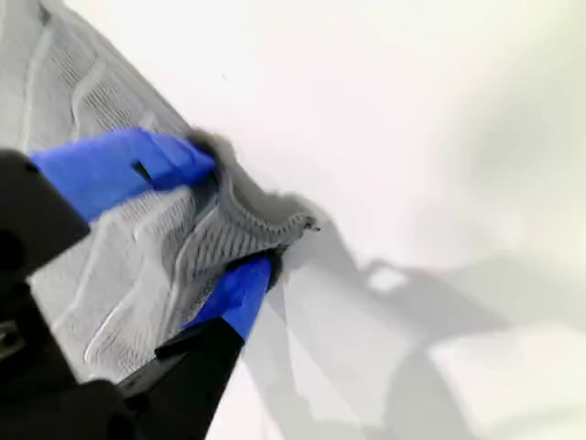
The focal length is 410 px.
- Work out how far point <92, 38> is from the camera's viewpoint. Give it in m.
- about 0.128 metres
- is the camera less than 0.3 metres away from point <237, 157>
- yes
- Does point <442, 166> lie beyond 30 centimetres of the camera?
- no
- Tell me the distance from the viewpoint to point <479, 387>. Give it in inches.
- about 4.7 inches
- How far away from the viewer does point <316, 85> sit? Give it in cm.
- about 10.7 centimetres
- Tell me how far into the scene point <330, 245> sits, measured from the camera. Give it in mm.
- about 122 millimetres
